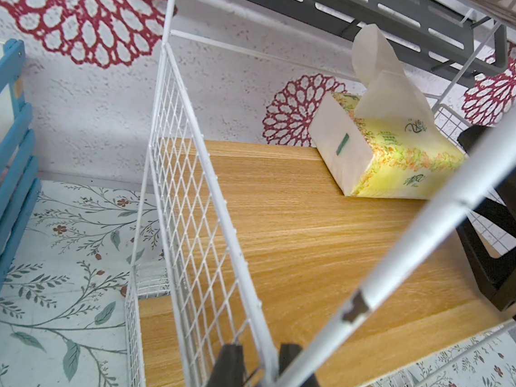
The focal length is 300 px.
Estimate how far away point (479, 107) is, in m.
0.615
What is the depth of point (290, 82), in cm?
49.0
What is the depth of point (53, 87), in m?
0.412
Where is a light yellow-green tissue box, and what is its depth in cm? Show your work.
Location: (385, 157)
Opposite edges: (368, 196), (395, 118)
Size in pixels = √((395 - 368)² + (196 - 118)²) = 83 px
True size ≈ 6.9 cm
Distance from the camera = focal length · true size / size in pixels = 300 · 6.9 / 83 = 24.9 cm
